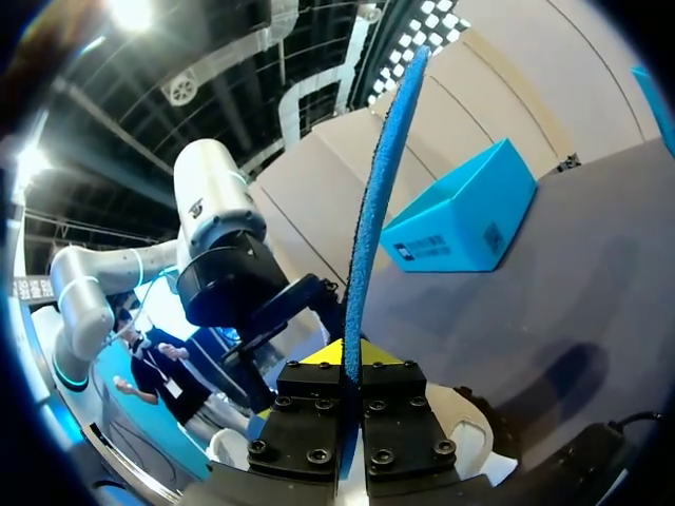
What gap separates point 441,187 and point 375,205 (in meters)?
0.702

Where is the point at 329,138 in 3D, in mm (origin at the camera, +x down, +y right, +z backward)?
(-1033, -198, -1698)

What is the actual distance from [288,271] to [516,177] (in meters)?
1.786

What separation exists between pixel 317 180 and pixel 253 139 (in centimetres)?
472.1

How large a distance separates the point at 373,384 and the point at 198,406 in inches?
59.27

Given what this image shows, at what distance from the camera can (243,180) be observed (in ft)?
0.767

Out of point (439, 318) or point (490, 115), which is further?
point (490, 115)

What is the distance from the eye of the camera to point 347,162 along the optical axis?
1.728 m

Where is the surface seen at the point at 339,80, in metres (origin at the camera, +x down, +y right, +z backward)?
(-4.724, -0.362, -4.469)

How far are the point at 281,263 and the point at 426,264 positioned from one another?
5.179ft

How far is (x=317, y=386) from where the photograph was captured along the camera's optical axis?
70 millimetres

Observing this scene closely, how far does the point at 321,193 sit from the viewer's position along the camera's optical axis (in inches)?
70.04

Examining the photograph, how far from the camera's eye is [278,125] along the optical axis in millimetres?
5067

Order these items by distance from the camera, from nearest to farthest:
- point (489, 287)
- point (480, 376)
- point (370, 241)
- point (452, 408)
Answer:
point (370, 241)
point (452, 408)
point (480, 376)
point (489, 287)

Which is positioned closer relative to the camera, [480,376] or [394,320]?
[480,376]

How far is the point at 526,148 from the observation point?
152.7 centimetres

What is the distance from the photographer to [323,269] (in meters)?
1.864

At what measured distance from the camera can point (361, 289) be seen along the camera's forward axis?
7.9 centimetres

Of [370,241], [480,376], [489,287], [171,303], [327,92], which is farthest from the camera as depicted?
[327,92]

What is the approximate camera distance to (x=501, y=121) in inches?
59.97

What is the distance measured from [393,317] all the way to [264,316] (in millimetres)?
341

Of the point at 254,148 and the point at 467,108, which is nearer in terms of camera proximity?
the point at 467,108

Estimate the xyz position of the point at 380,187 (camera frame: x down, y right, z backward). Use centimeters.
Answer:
(-2.4, 0.9, -7.1)
